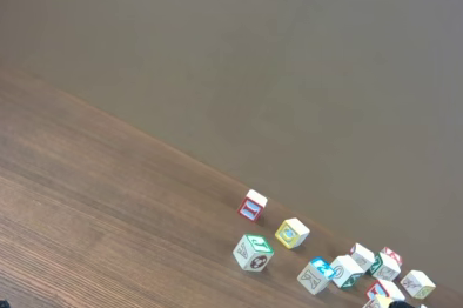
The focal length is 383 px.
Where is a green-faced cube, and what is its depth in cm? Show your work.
Position in the image: (254, 253)
Opposite edges: (241, 269), (263, 237)
Size in the image = sqrt((263 - 241)**2 + (269 - 237)**2) = 39 px
Actual size ~ 4.6 cm
Distance from the camera = focal length * actual size / size in the image = 383 * 4.6 / 39 = 45.2 cm
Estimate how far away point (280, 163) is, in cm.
61.8
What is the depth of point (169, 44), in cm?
56.6
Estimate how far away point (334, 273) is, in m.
0.468
